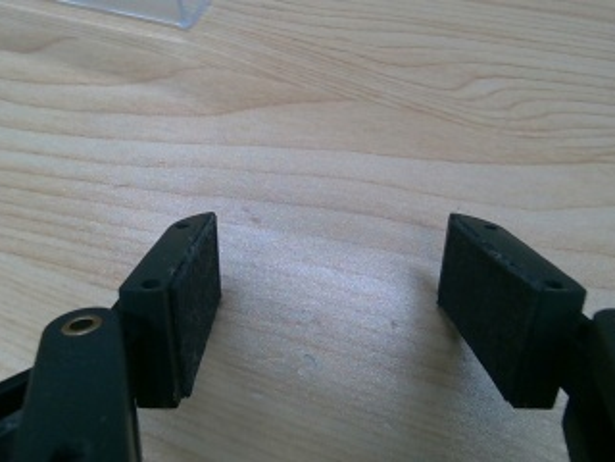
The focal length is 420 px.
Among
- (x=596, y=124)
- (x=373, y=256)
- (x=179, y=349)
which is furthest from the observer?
(x=596, y=124)

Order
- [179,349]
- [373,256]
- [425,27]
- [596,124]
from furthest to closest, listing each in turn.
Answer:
[425,27], [596,124], [373,256], [179,349]

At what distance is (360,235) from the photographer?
0.120 meters

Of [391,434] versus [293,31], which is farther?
[293,31]

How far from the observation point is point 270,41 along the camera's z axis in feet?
0.517

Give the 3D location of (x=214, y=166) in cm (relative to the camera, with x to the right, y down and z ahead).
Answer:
(-2.9, -2.0, 13.0)

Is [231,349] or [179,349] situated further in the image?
[231,349]

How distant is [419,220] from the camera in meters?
0.123

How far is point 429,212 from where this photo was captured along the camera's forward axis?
0.407 feet

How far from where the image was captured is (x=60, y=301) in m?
0.108

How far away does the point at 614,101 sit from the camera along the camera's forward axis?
14.8 centimetres

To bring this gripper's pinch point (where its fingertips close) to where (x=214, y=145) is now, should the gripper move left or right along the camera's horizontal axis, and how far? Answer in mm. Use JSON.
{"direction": "left", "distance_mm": 36}

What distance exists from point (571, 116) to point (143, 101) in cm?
14.7

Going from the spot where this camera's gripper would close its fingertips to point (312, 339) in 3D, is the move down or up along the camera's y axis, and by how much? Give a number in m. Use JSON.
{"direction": "down", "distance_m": 0.021}

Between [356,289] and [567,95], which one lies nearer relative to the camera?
[356,289]

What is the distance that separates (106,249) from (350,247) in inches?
2.69

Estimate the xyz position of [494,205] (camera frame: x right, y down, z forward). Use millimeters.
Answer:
(56, -8, 126)

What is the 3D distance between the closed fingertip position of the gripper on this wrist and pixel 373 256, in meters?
0.013

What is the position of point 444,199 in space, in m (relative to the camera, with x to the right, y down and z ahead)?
(0.041, -0.010, 0.127)

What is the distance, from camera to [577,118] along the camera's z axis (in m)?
0.144

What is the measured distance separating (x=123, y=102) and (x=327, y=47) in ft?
0.251

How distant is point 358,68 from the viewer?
0.499 ft

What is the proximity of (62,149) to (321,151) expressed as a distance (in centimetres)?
8.3

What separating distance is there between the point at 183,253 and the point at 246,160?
6.2 cm

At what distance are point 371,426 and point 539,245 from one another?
0.070m

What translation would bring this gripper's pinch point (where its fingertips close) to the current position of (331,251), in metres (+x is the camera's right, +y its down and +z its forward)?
(0.001, -0.001, 0.004)

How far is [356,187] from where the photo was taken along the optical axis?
0.127 m
